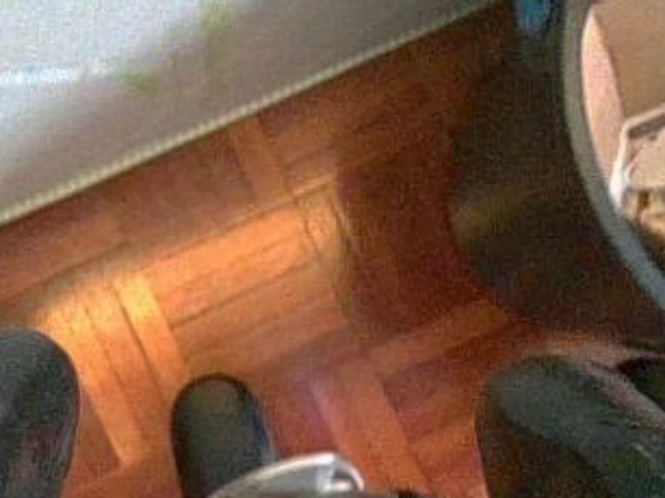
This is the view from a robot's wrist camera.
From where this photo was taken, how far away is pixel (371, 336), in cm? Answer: approximately 63.3 centimetres
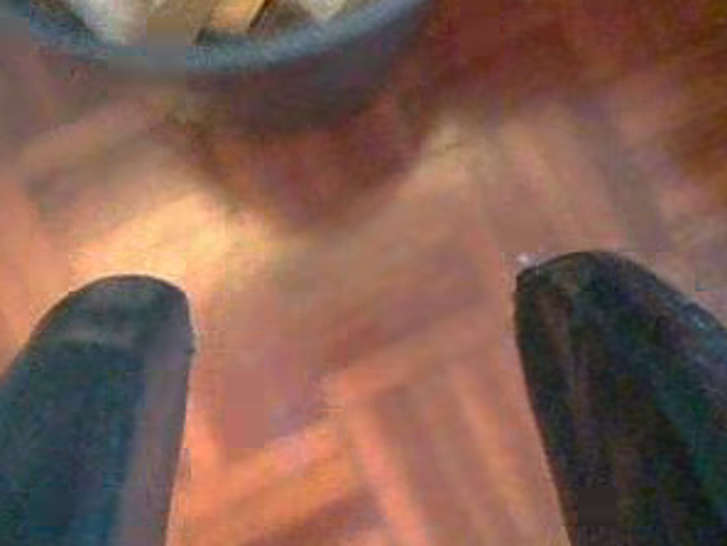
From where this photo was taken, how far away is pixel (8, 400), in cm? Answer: approximately 6.9 centimetres
